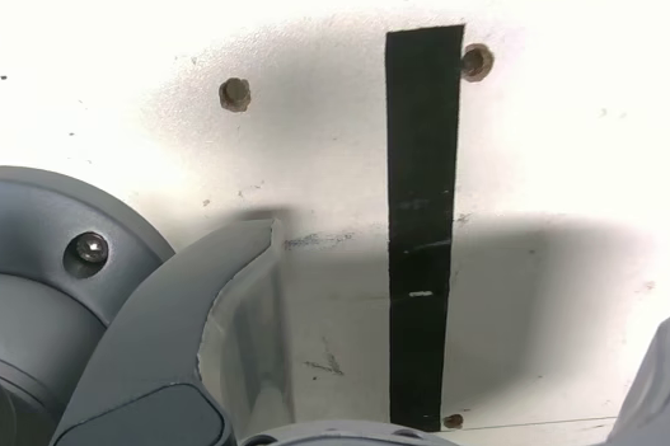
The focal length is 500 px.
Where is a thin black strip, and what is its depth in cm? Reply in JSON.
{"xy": [421, 55], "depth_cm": 13.0}
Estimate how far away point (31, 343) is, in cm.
12.1
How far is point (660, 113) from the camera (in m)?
0.138
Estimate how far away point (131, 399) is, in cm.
7.7
